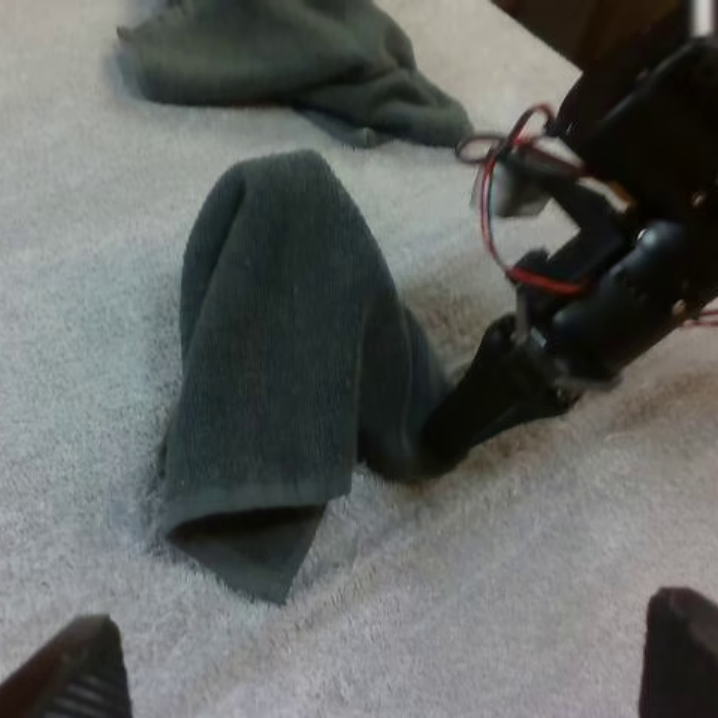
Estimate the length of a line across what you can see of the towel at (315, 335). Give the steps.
Physical size ≈ 18.8 cm
Edge pixels: (286, 597), (333, 175)
Size in pixels = √((333 - 286)² + (597 - 175)²) = 425 px
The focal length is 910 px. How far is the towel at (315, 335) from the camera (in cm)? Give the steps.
Distance from the camera = focal length × physical size / size in pixels = 910 × 18.8 / 425 = 40.3 cm
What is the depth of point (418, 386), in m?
0.439
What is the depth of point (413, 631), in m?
0.411
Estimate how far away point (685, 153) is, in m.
0.307
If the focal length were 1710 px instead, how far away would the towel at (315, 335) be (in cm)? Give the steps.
Distance from the camera = focal length × physical size / size in pixels = 1710 × 18.8 / 425 = 75.6 cm
